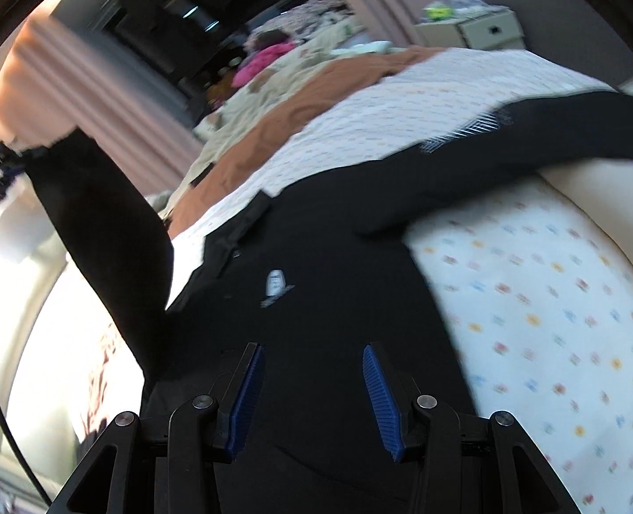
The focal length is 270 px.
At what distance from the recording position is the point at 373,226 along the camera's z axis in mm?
273

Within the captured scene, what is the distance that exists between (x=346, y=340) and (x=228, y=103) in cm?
162.5

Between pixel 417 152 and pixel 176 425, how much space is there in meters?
0.315

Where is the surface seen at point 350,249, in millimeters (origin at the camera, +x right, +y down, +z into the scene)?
(36, -8, 285)

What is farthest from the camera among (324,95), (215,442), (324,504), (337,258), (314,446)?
(324,95)

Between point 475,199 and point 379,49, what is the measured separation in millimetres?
831

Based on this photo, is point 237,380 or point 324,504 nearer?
point 237,380

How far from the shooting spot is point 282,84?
94.4 centimetres

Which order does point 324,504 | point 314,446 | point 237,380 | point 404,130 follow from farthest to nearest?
point 404,130 > point 314,446 > point 324,504 > point 237,380

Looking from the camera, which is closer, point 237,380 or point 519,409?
point 237,380

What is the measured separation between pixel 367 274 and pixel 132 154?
172.1 cm

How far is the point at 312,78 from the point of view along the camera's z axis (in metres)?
0.733

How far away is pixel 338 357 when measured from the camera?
216mm

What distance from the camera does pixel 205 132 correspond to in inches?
56.01

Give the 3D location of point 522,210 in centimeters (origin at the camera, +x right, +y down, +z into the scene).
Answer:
(17.7, -4.4, 18.3)

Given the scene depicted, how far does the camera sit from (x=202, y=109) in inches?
68.85

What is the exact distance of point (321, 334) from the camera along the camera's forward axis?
24.3cm

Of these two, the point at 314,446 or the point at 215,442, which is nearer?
the point at 215,442

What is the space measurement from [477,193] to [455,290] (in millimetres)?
93

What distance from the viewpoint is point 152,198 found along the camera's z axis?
1.216 metres

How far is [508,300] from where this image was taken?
0.159 metres

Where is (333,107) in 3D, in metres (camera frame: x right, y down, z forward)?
(0.043, -0.379, 0.614)

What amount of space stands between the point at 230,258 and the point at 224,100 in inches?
63.36
